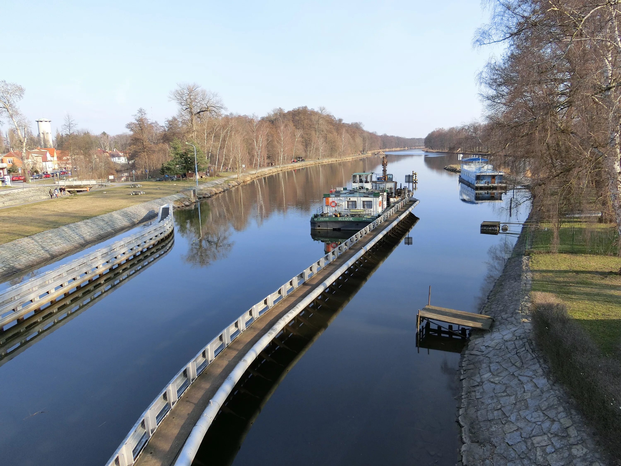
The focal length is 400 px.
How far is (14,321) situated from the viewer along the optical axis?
18734 millimetres

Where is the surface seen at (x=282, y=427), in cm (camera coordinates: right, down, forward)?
(-83, 576, 1184)

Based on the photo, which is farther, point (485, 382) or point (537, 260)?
point (537, 260)

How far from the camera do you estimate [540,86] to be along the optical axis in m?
16.6

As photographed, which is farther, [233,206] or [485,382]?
[233,206]

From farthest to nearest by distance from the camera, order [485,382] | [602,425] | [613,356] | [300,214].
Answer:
[300,214] > [485,382] > [613,356] > [602,425]

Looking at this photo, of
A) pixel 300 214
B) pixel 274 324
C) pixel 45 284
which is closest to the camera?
pixel 274 324

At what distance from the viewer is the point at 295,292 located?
18.8 m

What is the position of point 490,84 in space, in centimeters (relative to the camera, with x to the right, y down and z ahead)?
(1068, -882, 2378)

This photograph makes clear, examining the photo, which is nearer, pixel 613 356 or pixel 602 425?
pixel 602 425

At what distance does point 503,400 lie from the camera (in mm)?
11328

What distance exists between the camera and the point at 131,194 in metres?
52.8

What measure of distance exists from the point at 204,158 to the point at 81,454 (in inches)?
2595

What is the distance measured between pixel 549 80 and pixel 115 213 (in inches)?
1490

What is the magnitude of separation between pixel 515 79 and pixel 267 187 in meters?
59.3

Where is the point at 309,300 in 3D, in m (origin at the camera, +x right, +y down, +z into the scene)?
(-0.06, 2.98, 17.83)

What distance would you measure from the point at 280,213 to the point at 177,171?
105 feet

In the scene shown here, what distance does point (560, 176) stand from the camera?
734 inches

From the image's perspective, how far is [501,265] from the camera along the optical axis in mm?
25844

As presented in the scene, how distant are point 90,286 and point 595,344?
82.4 ft

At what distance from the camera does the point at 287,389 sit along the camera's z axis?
13.8 meters

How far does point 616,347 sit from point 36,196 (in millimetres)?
55166

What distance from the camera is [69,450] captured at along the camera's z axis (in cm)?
1079
